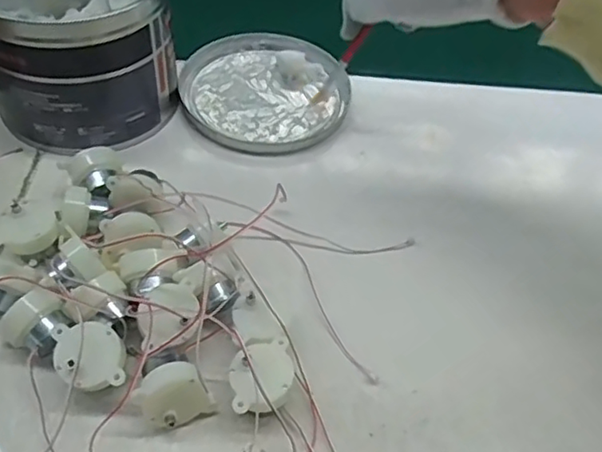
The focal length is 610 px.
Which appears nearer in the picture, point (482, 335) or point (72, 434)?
point (72, 434)

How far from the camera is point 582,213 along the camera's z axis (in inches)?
16.20

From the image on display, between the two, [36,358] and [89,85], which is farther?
[89,85]

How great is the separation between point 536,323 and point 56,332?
0.266m

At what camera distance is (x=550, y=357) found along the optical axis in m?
0.345

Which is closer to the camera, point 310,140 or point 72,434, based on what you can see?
point 72,434

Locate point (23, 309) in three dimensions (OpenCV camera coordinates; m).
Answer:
(-0.142, 0.043, 0.310)

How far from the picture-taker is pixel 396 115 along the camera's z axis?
1.538 ft

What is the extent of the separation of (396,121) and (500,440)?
245 millimetres

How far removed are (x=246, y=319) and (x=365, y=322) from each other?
73 millimetres

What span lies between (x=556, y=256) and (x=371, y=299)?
12.9 centimetres

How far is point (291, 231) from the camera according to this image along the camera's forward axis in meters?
0.390

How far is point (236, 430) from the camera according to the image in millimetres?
304

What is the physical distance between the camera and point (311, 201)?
407mm

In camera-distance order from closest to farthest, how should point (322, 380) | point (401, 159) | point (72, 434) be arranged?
1. point (72, 434)
2. point (322, 380)
3. point (401, 159)

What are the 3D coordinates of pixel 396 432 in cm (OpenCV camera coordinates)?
(4.9, 10.6, 31.2)

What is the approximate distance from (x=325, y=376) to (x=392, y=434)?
1.80 inches

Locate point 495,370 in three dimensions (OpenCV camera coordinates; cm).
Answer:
(10.8, 8.1, 33.7)

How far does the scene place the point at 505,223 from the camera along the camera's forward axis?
1.341ft

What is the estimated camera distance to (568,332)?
0.356 metres

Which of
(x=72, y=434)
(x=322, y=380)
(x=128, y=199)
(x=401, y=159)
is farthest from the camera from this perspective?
(x=401, y=159)

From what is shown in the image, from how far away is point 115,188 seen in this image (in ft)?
1.194

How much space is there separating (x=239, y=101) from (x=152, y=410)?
25.8 cm
